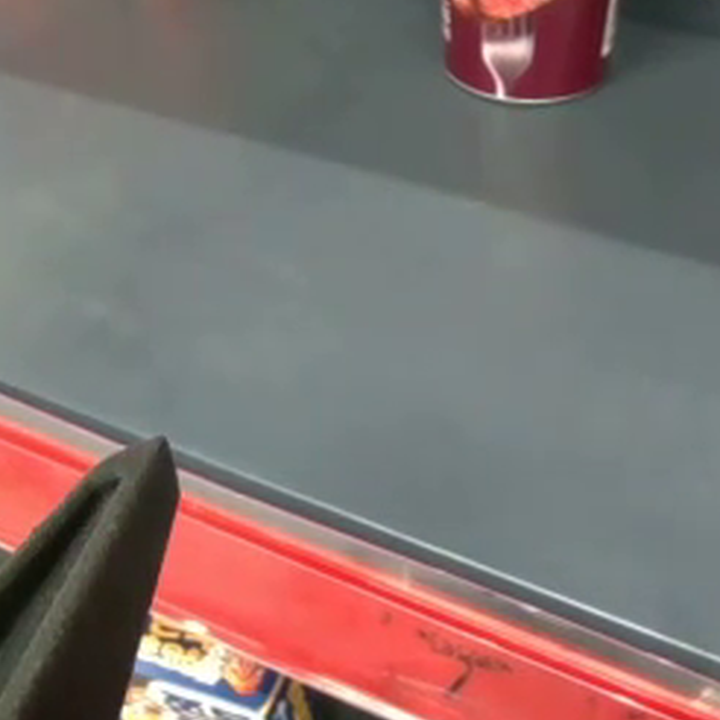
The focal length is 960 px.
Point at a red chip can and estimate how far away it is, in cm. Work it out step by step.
Position in the image: (528, 24)
Edge pixels: (446, 39), (613, 39)
Apparent size = 613 - 446 = 167 px
Actual size: about 6.7 cm
Depth = focal length * actual size / apparent size = 960 * 6.7 / 167 = 38.5 cm
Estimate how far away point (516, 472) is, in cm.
27.4
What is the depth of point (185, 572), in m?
0.279
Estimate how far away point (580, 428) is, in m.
0.285
